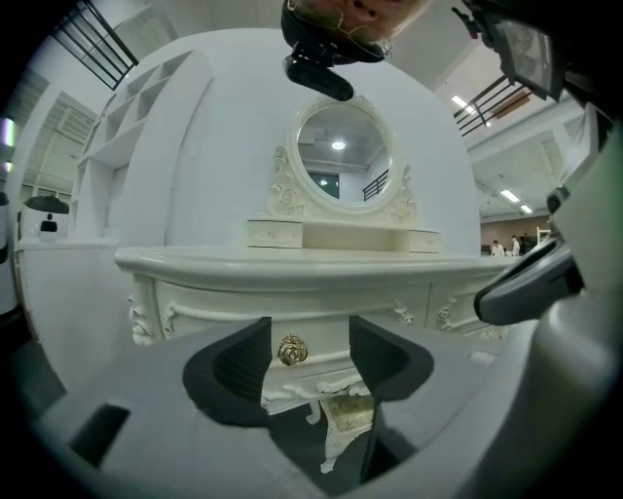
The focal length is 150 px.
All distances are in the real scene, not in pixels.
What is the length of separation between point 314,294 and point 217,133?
0.848m

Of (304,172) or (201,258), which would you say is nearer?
(201,258)

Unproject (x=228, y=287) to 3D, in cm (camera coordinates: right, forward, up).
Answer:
(-8.7, 13.9, -4.2)

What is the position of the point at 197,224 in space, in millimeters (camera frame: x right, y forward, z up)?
(-495, 541, 98)

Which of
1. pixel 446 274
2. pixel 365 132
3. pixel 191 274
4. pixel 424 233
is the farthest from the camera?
pixel 365 132

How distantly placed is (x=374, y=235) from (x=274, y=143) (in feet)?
1.839

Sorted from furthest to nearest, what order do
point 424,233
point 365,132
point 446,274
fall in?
point 365,132
point 424,233
point 446,274

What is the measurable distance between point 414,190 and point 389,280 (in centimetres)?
67.5

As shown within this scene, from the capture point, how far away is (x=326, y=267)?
0.476 feet

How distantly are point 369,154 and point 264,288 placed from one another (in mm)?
754

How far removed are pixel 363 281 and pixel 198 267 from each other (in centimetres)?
17.8

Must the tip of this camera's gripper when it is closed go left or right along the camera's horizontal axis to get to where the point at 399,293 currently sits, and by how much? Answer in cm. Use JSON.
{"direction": "right", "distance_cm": 11.2}

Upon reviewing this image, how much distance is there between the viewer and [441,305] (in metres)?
0.191

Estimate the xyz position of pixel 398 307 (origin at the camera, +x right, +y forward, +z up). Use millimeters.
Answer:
(121, 178, -83)

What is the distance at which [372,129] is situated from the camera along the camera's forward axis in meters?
0.613

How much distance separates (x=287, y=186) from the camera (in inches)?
21.42

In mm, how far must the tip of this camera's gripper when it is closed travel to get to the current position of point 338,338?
88

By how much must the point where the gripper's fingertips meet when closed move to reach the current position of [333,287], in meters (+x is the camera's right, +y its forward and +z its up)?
(0.016, 0.047, 0.010)

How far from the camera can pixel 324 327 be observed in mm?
163

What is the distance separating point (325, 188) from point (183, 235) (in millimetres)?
661

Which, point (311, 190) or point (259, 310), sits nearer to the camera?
point (259, 310)

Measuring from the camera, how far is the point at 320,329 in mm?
163

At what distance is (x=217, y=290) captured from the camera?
141 mm

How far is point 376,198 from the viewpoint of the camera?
589 millimetres

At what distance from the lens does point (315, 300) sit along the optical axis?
0.160 meters

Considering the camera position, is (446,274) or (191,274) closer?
(191,274)

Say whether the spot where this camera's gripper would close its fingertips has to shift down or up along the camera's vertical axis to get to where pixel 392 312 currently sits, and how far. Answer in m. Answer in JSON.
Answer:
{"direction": "down", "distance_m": 0.036}
